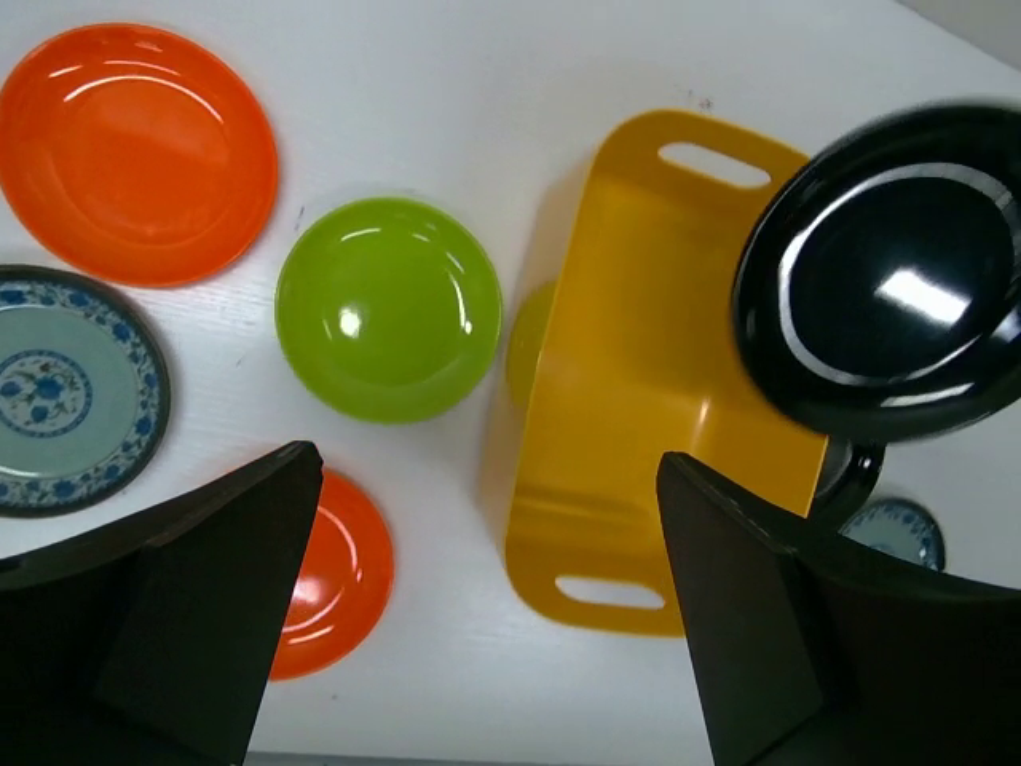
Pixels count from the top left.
Operator: Find the true width of the lime green plate at (388, 291). (in centimetres) No need to be exact. Say it as you would aloud.
Robot: Fifteen centimetres.
Operator: Next, the distance between the patterned plate at (83, 367) and the lime green plate at (388, 291). (in centimetres) No need to be exact. Say it as you would aloud.
Robot: Nineteen centimetres.
Operator: Which one is less deep in the scene, the patterned plate at (83, 367) or the orange plate at (345, 578)?
Robot: The patterned plate.
